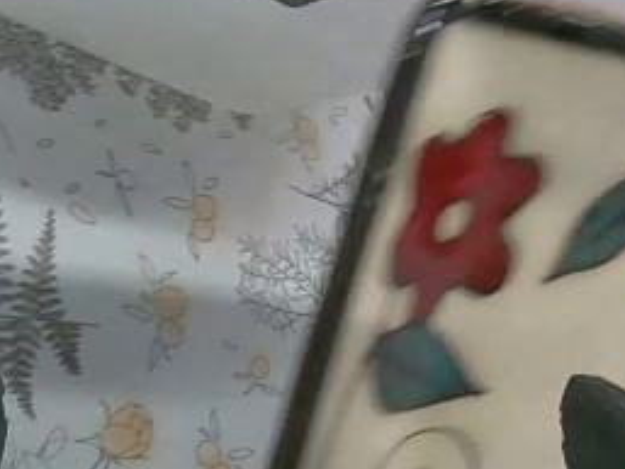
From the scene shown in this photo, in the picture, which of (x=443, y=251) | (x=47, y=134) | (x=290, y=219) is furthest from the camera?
(x=290, y=219)

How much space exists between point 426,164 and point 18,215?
0.158 meters

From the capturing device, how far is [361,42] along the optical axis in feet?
0.834

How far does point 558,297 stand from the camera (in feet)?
0.628

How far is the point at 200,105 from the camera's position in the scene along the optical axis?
33.1 cm

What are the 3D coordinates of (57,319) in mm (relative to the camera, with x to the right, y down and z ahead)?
(-75, 25, 278)

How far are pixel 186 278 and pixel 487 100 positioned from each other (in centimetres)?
17.5

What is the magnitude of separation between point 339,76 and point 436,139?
13.3cm

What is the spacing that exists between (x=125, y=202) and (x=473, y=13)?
0.580 ft

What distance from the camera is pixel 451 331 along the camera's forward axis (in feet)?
0.573

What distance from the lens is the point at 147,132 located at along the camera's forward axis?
312 millimetres

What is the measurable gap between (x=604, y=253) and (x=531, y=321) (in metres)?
0.022

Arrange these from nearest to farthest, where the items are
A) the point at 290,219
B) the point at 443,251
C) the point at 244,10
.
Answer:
the point at 443,251
the point at 244,10
the point at 290,219

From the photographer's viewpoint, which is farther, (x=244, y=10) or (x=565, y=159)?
(x=244, y=10)

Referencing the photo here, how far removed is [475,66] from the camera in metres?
0.153

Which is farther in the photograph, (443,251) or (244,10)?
(244,10)

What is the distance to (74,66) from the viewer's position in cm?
29.7

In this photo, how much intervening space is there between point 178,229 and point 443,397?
155 mm

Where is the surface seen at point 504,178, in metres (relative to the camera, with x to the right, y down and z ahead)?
(0.033, -0.010, 0.168)

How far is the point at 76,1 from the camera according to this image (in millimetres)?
250

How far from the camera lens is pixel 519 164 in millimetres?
168

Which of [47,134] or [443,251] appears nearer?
[443,251]

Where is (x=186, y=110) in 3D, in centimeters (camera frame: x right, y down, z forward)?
(-4.3, -4.2, 32.5)
